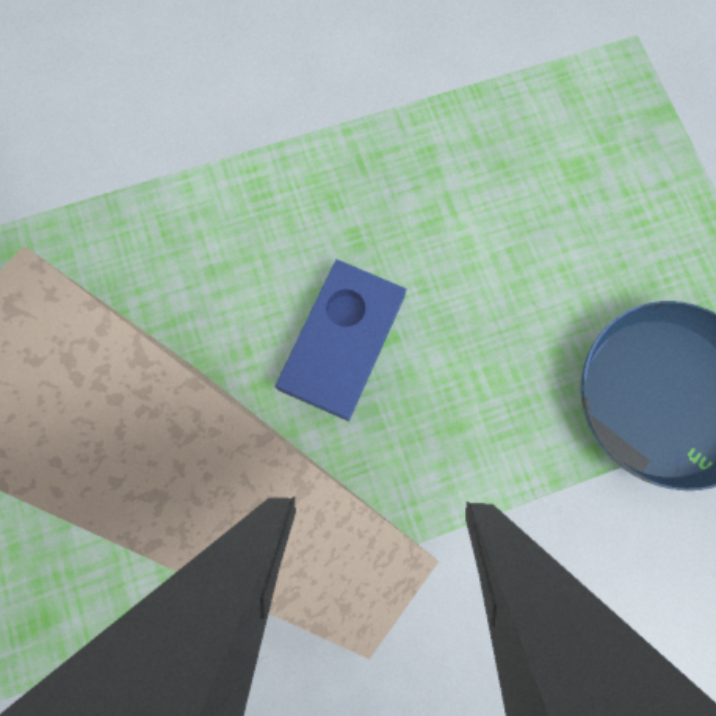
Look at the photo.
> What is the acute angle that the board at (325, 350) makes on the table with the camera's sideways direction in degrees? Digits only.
66
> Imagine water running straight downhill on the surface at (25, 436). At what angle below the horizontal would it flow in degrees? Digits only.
45
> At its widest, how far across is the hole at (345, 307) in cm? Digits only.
1.8
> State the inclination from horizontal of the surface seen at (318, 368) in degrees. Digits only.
0
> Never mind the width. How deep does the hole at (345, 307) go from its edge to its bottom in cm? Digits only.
0.9
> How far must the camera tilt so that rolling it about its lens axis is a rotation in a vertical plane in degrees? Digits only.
77
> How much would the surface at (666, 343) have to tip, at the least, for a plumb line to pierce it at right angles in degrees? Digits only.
0
